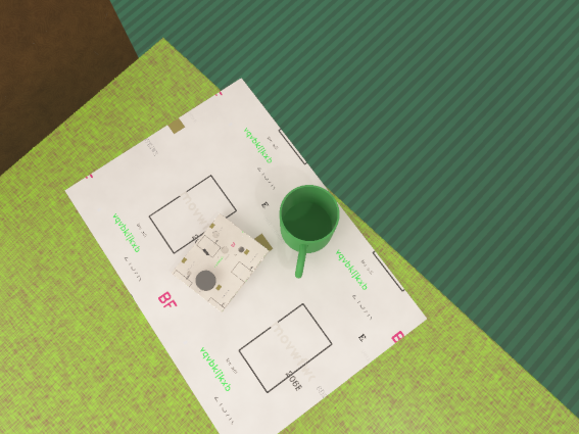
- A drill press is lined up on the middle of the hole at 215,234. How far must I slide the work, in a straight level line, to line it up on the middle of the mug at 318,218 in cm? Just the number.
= 13
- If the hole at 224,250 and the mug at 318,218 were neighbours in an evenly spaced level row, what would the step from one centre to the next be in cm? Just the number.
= 12
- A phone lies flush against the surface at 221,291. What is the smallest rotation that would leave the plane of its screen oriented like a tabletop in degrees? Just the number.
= 0
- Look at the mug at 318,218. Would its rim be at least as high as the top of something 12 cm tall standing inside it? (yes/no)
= No.
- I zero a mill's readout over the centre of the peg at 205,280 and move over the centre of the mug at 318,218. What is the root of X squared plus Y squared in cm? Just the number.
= 16
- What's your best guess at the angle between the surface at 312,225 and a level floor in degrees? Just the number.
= 0
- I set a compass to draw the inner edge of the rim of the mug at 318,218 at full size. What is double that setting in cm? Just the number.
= 7
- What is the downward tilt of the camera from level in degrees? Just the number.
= 76
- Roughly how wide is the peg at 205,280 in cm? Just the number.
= 3
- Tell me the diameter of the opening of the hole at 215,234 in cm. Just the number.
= 1
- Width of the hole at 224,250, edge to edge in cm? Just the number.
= 1
